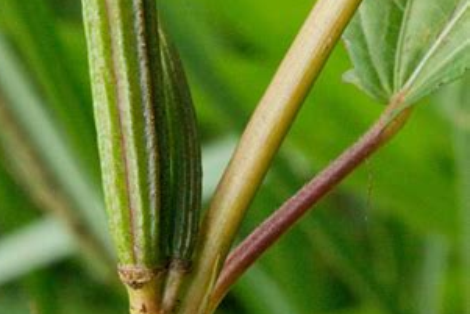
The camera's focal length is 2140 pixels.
I'm curious how long the reddish-brown stem at pixel (x=305, y=200) is. [centimeters] Format: JSON
Answer: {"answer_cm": 2.1}
What's the range from the camera to the reddish-brown stem at pixel (x=305, y=200) (centimeters)? Format: JSON
Answer: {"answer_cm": 16.6}
